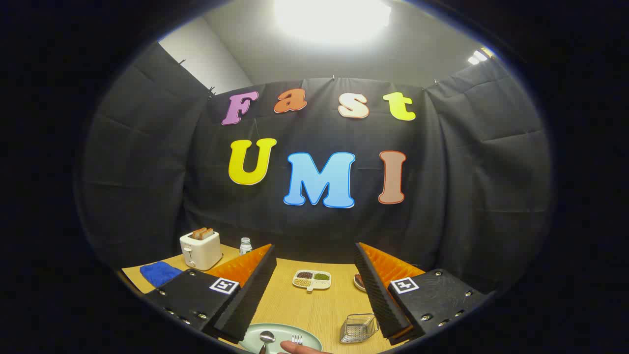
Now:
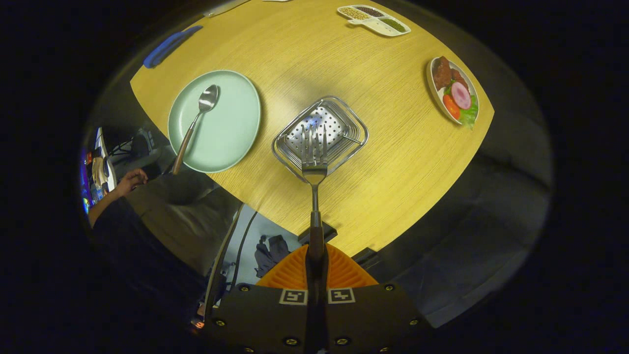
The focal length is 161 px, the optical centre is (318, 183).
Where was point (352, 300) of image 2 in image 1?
on the gripper
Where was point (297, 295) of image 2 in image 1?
on the gripper
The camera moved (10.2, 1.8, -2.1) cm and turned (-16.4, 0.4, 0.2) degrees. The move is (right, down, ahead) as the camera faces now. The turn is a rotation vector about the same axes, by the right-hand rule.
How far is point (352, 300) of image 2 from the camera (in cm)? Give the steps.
In image 1: it moves with the camera, so can't triangulate
Depth by eye ≈ 5.7 cm
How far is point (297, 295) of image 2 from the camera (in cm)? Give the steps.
In image 1: it moves with the camera, so can't triangulate
Depth by eye ≈ 6.2 cm
